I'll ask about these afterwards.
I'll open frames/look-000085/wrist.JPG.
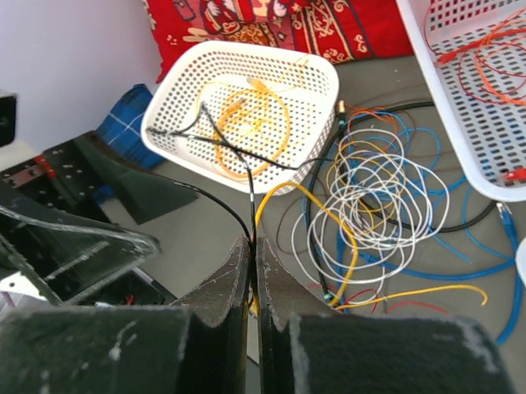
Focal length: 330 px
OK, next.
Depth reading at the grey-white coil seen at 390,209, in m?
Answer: 0.467 m
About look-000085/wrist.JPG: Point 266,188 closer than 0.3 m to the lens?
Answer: no
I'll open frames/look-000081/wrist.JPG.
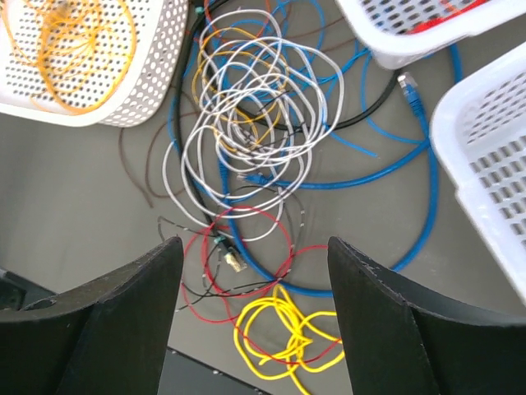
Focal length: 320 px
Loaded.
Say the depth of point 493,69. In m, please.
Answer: 0.208 m
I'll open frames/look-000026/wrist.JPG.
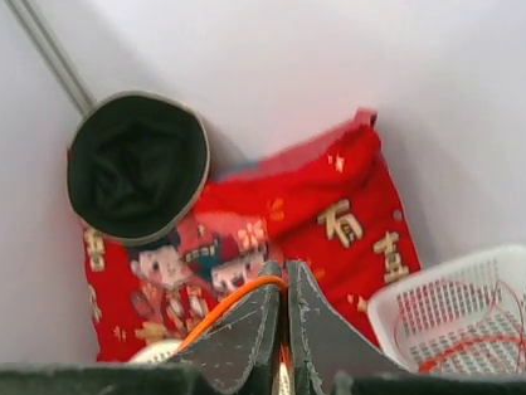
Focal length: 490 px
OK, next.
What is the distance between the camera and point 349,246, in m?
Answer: 0.708 m
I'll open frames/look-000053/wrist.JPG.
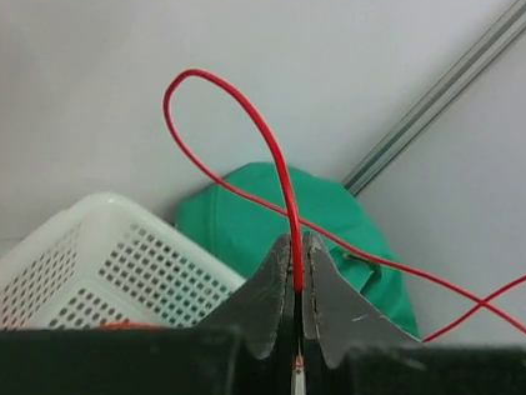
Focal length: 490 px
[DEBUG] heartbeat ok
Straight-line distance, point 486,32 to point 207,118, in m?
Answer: 0.403 m
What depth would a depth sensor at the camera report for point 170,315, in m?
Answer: 0.553 m
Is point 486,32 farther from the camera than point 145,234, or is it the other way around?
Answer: point 486,32
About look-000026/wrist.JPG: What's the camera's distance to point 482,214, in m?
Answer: 0.747 m
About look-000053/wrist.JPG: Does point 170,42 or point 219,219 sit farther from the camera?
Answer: point 219,219
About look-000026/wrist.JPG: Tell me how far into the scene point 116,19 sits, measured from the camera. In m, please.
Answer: 0.819 m
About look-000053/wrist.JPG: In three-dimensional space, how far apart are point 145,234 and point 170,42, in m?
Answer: 0.200 m
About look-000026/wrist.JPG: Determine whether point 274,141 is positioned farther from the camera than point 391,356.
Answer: yes
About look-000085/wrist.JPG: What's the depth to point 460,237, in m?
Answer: 0.424 m
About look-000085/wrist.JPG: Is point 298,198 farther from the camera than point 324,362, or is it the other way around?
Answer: point 298,198
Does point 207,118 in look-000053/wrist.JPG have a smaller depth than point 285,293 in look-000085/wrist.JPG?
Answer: no
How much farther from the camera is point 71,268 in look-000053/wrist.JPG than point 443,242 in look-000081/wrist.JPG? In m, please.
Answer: 0.224 m
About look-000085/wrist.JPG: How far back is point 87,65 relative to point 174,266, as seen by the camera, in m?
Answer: 0.124 m
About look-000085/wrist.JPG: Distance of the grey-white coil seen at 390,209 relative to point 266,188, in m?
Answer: 0.194 m
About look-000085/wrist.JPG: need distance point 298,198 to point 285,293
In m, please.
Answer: 0.458 m
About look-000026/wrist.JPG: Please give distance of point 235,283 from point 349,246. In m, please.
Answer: 0.187 m
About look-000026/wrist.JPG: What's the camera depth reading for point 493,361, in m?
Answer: 0.685 m
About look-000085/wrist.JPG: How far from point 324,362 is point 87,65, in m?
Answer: 0.846 m
